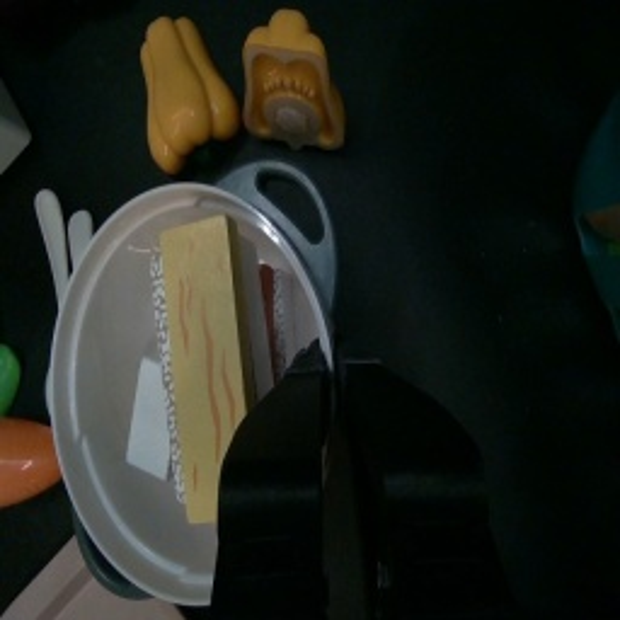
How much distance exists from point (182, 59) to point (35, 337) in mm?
135

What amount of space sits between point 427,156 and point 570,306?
0.090 meters

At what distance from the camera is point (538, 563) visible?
0.602 feet

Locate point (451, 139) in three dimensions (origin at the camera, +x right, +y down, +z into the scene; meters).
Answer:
(0.071, -0.064, 0.192)

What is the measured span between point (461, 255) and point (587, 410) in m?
0.084

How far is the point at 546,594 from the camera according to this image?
0.600 ft

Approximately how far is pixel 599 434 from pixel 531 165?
105 mm

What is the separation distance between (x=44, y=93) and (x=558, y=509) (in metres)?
0.312

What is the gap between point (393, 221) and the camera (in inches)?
7.61

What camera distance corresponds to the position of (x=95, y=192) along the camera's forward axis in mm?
202

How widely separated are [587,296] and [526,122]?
0.235ft

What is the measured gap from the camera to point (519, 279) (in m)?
0.189

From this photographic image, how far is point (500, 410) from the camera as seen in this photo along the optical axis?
0.618 feet

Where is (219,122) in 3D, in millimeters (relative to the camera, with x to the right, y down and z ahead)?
(-44, -66, 180)

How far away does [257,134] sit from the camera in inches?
7.30

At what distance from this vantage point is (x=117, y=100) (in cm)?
20.2

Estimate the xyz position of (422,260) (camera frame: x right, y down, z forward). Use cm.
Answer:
(5.6, -1.8, 19.2)

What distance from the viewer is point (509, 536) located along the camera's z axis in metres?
0.185
